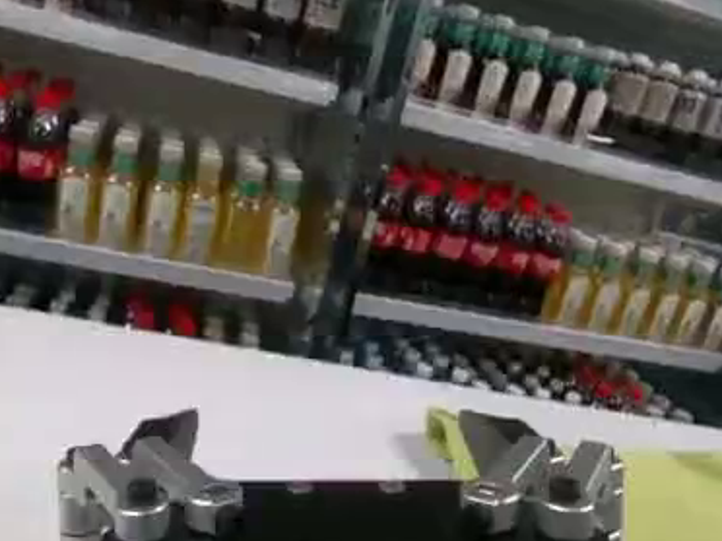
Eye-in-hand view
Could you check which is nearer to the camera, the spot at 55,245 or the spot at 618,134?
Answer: The spot at 55,245
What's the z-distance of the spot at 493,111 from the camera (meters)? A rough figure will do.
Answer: 1.25 metres
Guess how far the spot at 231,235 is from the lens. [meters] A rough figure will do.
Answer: 1.12 metres
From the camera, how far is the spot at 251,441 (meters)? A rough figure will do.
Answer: 0.48 metres
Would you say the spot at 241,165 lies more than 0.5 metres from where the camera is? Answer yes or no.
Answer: Yes
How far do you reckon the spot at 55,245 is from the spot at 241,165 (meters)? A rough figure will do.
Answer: 0.34 metres
